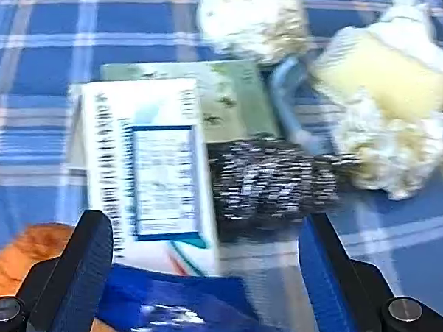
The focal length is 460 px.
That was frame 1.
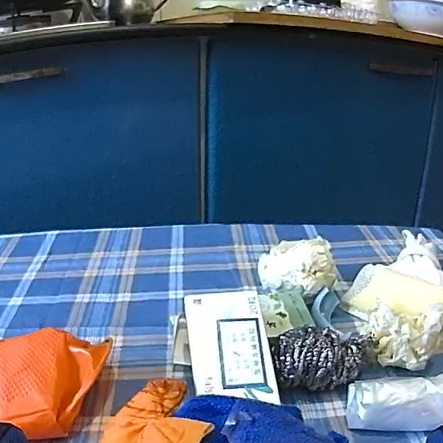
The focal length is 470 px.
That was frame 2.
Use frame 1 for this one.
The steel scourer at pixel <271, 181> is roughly 39mm across.
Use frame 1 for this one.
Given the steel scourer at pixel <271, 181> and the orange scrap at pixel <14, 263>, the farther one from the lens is the steel scourer.
